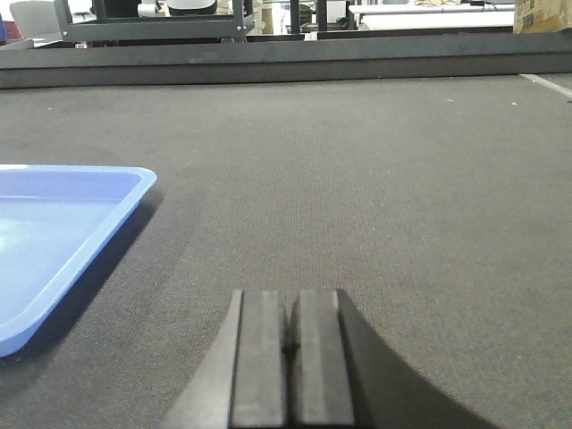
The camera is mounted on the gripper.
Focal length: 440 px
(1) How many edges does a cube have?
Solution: Twelve edges
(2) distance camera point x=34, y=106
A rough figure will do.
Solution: Approx. 86 cm
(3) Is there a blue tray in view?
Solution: Yes, on the left.
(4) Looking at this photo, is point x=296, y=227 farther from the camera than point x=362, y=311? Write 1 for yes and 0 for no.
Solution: 1
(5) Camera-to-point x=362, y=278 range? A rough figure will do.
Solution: Approx. 34 cm
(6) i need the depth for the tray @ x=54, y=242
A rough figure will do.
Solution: Approx. 40 cm
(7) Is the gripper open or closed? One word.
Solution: Closed
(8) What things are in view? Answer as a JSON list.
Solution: ["blue tray", "dark grey tabletop", "black gripper fingers", "dark rail along the back", "blurry background objects"]
